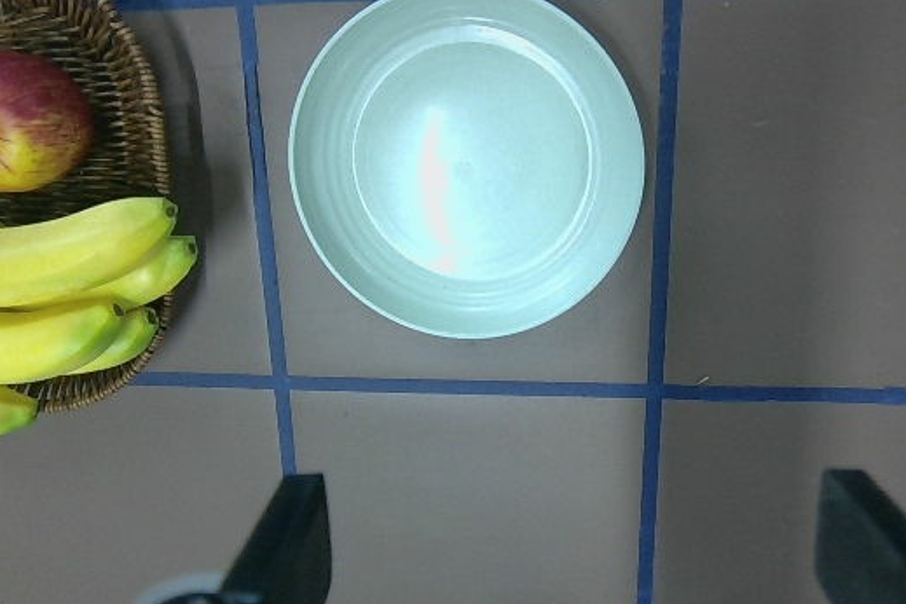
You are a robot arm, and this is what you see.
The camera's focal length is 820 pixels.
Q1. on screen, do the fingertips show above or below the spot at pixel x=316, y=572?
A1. above

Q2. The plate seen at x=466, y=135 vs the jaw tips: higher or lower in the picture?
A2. higher

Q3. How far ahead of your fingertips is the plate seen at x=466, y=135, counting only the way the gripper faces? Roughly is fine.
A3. ~32 centimeters

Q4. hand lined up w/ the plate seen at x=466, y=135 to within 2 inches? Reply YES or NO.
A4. NO

